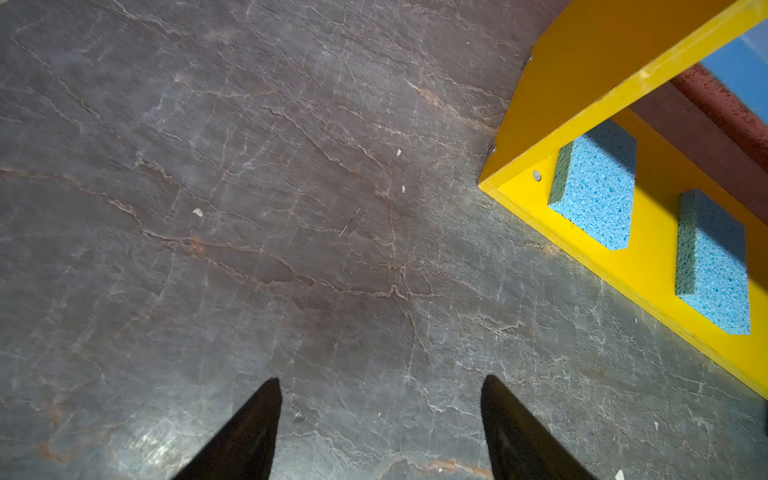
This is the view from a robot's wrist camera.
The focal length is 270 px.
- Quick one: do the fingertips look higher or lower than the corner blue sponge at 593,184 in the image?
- The fingertips are lower in the image.
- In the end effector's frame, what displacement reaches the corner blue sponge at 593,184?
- In gripper coordinates, the offset from the fingertips to the corner blue sponge at 593,184 is 7.4in right, 0.8in up and 6.6in forward.
